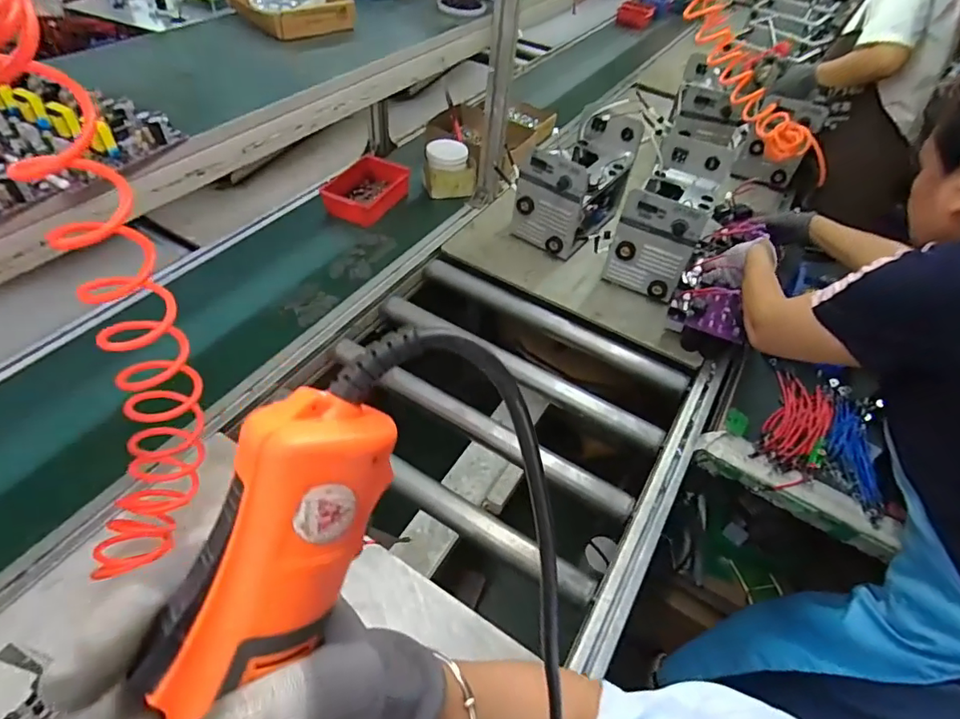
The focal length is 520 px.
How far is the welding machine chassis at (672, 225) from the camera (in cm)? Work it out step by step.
Opposite edges: (688, 173), (640, 293)
Physical span ~ 27.5 cm
Apparent span = sqrt((688 - 640)**2 + (293 - 173)**2) = 129 px
Distance = focal length * physical span / apparent span = 520 * 27.5 / 129 = 110.9 cm
